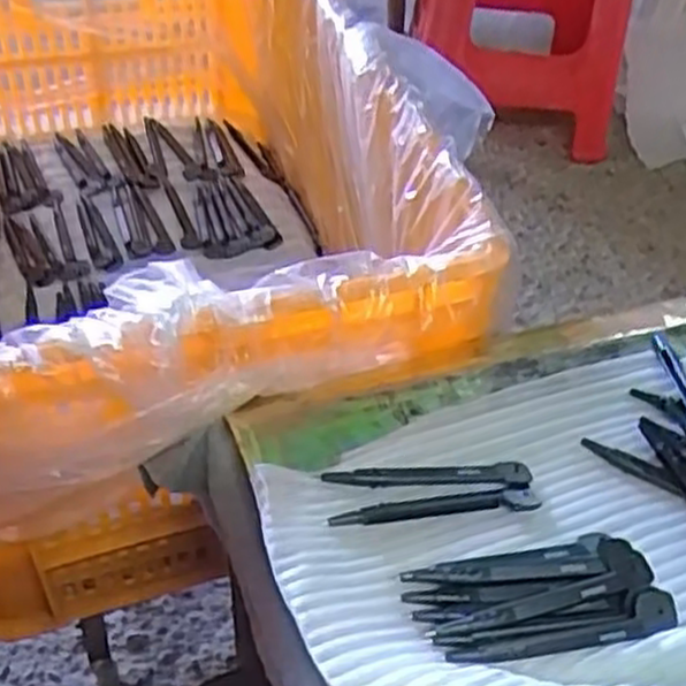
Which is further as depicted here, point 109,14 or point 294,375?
point 109,14

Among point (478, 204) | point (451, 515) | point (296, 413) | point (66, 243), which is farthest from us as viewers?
point (66, 243)

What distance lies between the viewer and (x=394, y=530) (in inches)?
15.69

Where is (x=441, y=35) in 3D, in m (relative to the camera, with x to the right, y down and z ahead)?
(0.140, -0.437, 1.298)

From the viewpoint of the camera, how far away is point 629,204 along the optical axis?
4.652ft

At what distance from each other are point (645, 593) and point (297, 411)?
18.2cm

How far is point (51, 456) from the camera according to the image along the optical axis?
431 mm

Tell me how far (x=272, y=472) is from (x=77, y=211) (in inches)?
16.54

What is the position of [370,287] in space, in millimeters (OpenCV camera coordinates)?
(14, -28, 463)

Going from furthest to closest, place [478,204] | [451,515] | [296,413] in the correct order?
[478,204] > [296,413] > [451,515]

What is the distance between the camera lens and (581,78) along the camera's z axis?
1.303 m

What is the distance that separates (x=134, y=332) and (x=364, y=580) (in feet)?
0.510

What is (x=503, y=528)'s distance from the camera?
40.6 cm

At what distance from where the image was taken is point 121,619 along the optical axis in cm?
91.5

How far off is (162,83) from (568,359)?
0.490 m

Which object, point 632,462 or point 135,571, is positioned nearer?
point 632,462

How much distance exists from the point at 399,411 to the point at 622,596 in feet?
0.453

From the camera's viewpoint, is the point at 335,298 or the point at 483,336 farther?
the point at 483,336

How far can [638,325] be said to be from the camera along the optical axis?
525mm

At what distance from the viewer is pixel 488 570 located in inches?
14.91

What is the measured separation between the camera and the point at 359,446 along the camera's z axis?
0.433 metres

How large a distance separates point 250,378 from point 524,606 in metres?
0.175

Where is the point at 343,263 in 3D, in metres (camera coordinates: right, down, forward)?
(0.000, -0.041, 0.468)
